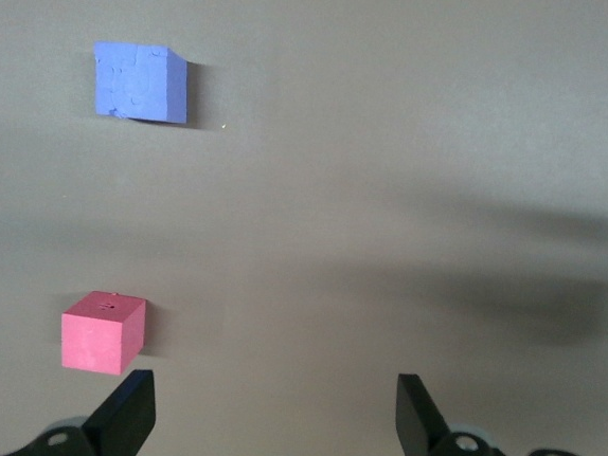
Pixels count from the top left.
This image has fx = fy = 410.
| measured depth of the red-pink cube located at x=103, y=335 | 39.8 cm |
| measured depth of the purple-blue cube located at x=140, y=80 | 34.5 cm |
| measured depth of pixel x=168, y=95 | 35.3 cm |
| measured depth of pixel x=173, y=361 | 46.5 cm |
